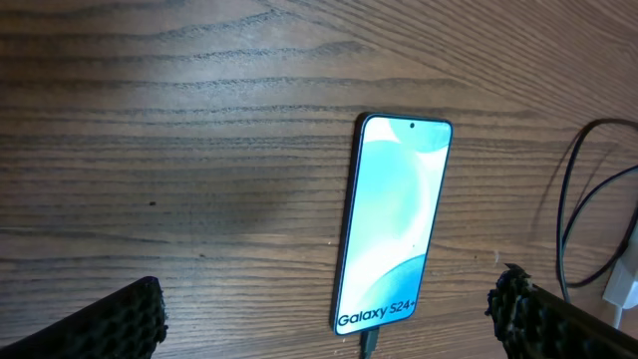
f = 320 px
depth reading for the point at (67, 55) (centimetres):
12.9
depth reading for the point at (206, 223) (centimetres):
17.3
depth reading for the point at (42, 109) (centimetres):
13.0
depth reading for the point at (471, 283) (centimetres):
30.0
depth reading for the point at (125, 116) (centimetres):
14.4
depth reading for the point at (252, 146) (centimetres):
17.3
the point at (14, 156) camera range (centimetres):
13.0
